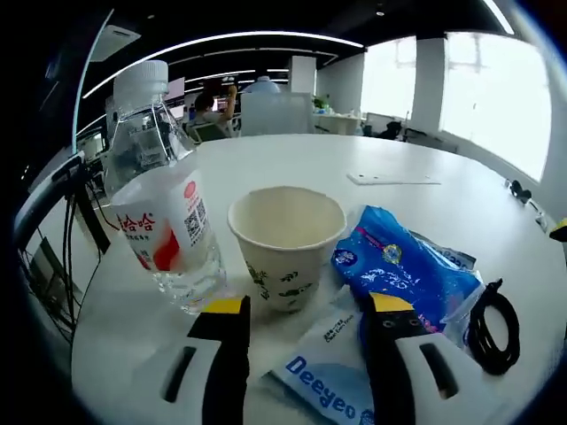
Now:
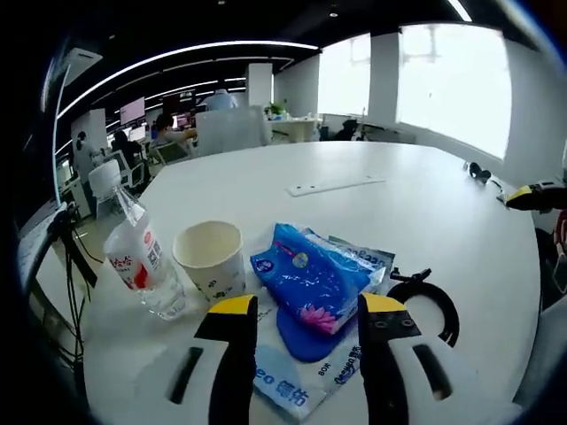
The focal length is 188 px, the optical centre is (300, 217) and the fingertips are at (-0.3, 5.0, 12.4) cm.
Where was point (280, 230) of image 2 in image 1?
[371, 214]
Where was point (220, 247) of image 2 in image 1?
[310, 224]
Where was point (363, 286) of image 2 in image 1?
[471, 290]
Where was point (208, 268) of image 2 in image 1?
[292, 252]
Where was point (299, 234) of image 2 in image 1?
[393, 221]
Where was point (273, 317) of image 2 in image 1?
[355, 327]
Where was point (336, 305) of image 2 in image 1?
[437, 312]
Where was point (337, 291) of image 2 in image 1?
[438, 295]
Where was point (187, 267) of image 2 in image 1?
[251, 245]
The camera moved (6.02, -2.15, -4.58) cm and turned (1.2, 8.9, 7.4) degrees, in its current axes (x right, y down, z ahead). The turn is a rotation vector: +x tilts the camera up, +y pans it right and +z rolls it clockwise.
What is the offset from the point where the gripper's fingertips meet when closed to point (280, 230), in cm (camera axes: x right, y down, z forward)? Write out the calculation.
In image 1: (371, 214)
Lens distortion: small
Without the rotation = (371, 214) rotated by (-1.2, -8.9, -7.4) degrees = (339, 211)
Parallax in x = 339 - 280 = 59 px
Pixels from centre = 339 - 300 = 39 px
Depth = (focal length · move right - pixels from centre · move ahead) / parallax = (188 · 6.02 - 39 · (-4.58)) / 59 = (1131.76 - (-178.62)) / 59 = 1310.38 / 59 = 22.2 cm
Right of the camera = (x - centre x) · depth / focal length = (280 - 300) · 22.2 / 188 = -2.4 cm
Down from the camera = (y - centre y) · depth / focal length = (230 - 217) · 22.2 / 188 = 1.5 cm
Offset = (right, down, depth) - fingertips = (-2.4, 1.5, 22.2) - (-0.3, 5.0, 12.4) = (-2.1, -3.5, 9.8) cm
Would closing now pinch that exact spot? no
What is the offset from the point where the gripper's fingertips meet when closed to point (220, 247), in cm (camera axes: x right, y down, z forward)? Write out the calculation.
In image 1: (310, 224)
Lens distortion: too large to triangulate
Depth by eye ≈ 18.5 cm
Right of the camera ≈ -8.5 cm
Down from the camera ≈ 3.2 cm
Offset = (right, down, depth) - fingertips = (-8.5, 3.2, 18.5) - (-0.3, 5.0, 12.4) = (-8.2, -1.8, 6.1) cm
Would closing now pinch that exact spot? no
